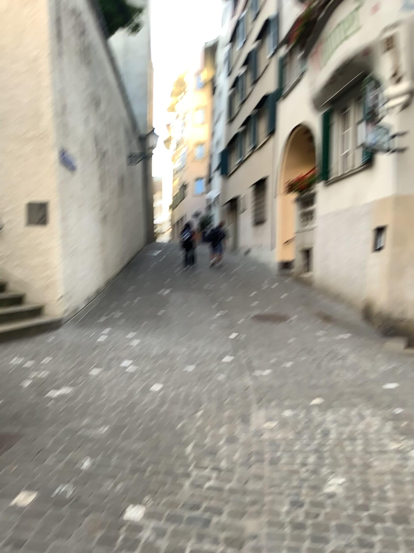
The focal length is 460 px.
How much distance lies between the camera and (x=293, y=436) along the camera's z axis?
10.9 feet

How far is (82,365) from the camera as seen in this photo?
4902 millimetres

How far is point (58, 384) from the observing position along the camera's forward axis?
4.21 m

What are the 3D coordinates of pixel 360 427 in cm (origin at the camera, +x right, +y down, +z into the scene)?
(116, 118, 344)

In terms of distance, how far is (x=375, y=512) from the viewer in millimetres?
2348

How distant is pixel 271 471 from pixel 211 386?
1.45m

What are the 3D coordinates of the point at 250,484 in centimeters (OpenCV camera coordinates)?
(25, 122, 263)

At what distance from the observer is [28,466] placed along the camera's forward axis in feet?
8.79

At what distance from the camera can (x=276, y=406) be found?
3.84m

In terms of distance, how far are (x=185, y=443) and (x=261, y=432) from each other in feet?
1.94

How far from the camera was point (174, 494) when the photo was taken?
2477mm

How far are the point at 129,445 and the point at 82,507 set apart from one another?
74cm

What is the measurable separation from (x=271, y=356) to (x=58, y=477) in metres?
2.82

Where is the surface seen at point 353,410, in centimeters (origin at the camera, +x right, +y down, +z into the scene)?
(121, 115, 375)

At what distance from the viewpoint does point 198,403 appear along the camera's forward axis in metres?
3.82

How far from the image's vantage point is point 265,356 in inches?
194
